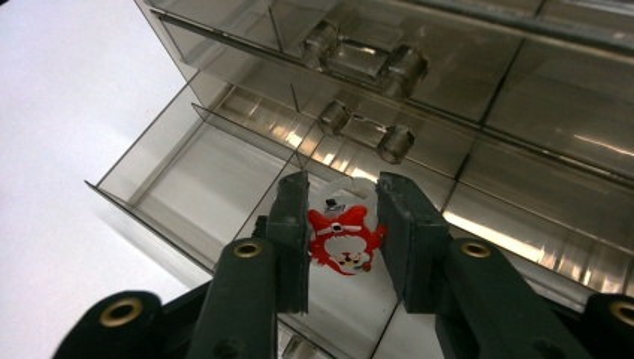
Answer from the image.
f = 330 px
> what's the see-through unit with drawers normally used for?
It's normally used for storing and organizing small items.
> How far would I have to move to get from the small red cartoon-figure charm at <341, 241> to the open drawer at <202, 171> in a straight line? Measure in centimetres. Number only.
12.1
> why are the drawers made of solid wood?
They aren't wood, they look like clear, see-through plastic.
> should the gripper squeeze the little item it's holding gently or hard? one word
Gently
